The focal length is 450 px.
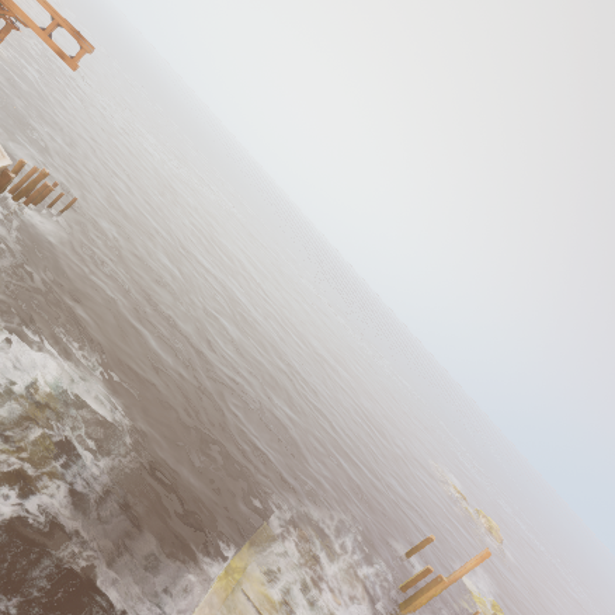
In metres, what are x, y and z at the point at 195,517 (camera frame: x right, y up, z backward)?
(-4.13, -7.89, -16.61)

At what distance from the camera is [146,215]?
1637 inches

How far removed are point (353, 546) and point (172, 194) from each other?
46348mm

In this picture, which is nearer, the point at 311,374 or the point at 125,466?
the point at 125,466

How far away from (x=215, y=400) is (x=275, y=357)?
15.3 meters

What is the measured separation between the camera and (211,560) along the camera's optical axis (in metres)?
15.3

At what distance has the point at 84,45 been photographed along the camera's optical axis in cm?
1603

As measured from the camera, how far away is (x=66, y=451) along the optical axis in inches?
555

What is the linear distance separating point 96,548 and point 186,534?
369 cm

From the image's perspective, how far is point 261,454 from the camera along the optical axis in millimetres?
24325

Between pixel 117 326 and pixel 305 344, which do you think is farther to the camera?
pixel 305 344

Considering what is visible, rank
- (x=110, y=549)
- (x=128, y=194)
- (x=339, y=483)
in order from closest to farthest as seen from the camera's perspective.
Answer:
(x=110, y=549), (x=339, y=483), (x=128, y=194)

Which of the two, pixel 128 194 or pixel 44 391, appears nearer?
pixel 44 391

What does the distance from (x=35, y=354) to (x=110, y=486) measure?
18.2 feet

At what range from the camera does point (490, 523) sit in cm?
5338

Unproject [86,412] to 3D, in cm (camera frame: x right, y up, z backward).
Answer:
(-772, -375, -1621)

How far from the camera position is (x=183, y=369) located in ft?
81.2

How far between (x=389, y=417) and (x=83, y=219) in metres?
45.2

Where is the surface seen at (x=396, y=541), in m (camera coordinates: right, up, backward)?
(6.22, -16.26, -29.68)

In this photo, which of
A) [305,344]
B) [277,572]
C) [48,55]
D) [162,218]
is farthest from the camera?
[48,55]

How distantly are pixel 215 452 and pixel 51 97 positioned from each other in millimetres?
41670

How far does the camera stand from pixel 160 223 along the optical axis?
4314 centimetres

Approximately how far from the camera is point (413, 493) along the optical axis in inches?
1648
